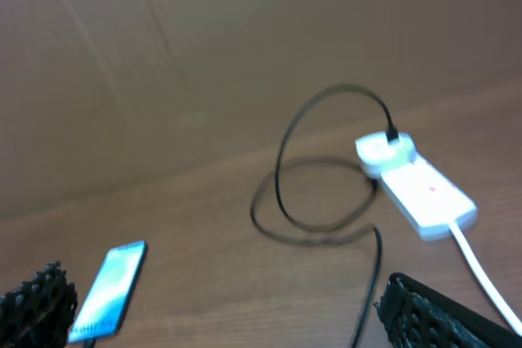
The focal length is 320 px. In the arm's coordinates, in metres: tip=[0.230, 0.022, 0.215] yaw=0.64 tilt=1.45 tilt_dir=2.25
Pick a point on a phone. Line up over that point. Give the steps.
Phone: at (101, 313)
Spot straight below the gripper: below the image
Offset right in the image ~ -0.267 m
Offset up in the image ~ 0.191 m
Image right, in the arm's axes = (cos(yaw), sin(yaw)) = (cos(0.64), sin(0.64)) = (0.802, 0.597)
Image up, in the arm's axes = (-sin(yaw), cos(yaw)) = (-0.597, 0.802)
Move = offset right * image right + offset up * image up = -0.267 * (0.802, 0.597) + 0.191 * (-0.597, 0.802) = (-0.328, -0.006) m
Target = tip + move = (0.230, 0.022) + (-0.328, -0.006) = (-0.098, 0.016) m
Length of the move = sqrt((-0.328)**2 + (-0.006)**2) = 0.328 m
Lined up before the move (within 0.02 m)? 0.328 >= 0.02, so no
